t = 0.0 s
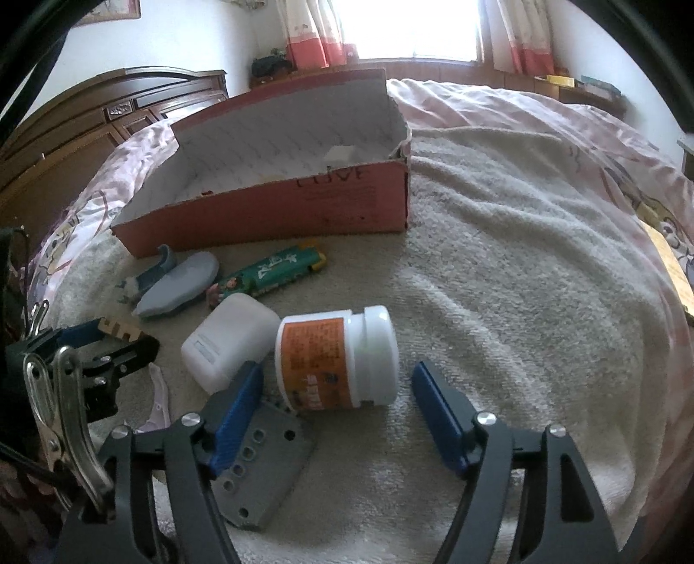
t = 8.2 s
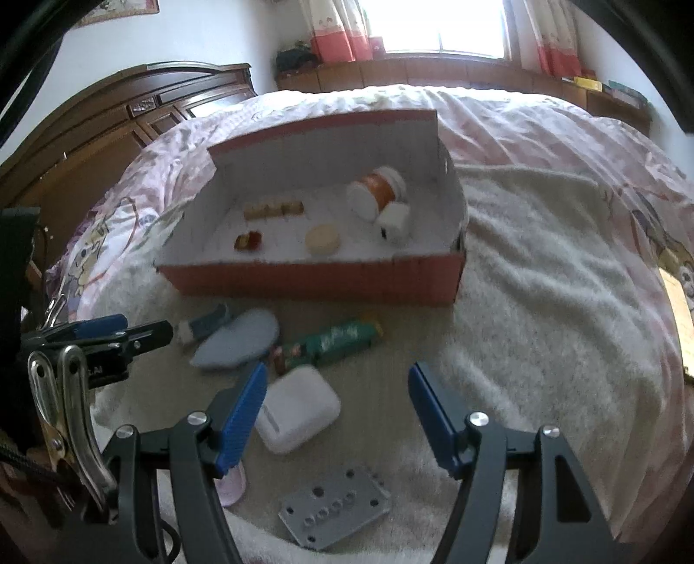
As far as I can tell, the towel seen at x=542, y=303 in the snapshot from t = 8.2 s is 157 millimeters from the camera.
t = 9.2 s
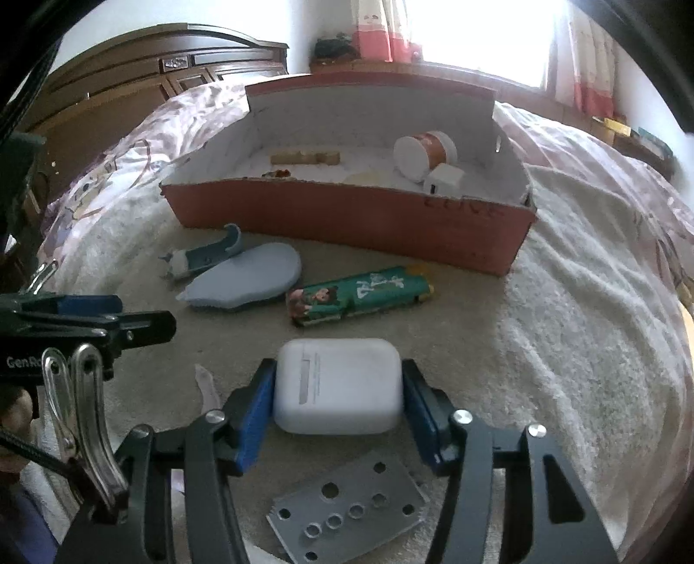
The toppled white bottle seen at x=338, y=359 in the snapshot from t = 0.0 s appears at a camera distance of 88 millimeters.
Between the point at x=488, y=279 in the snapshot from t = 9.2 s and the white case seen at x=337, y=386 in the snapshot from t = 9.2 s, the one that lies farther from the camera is the point at x=488, y=279 in the snapshot from t = 9.2 s.
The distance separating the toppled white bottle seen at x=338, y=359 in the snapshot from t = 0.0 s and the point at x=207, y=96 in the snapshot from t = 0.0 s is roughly 1977 millimeters.
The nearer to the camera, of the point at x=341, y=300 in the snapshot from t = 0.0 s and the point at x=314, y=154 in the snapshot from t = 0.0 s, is the point at x=341, y=300 in the snapshot from t = 0.0 s.
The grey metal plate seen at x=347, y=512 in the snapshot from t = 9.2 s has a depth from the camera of 81 millimeters.
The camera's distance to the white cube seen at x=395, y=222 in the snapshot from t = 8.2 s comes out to 203 millimeters.
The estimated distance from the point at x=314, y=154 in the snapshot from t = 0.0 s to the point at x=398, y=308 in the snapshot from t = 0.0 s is 213 millimeters.
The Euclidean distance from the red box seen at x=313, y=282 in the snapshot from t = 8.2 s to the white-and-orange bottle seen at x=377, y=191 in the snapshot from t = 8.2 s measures 99 millimeters.
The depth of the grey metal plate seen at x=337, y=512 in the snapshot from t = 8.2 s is 116 millimeters.
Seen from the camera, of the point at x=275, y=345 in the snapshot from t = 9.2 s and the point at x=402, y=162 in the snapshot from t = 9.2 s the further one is the point at x=402, y=162 in the snapshot from t = 9.2 s.
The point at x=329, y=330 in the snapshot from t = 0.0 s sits 93 millimeters from the camera.
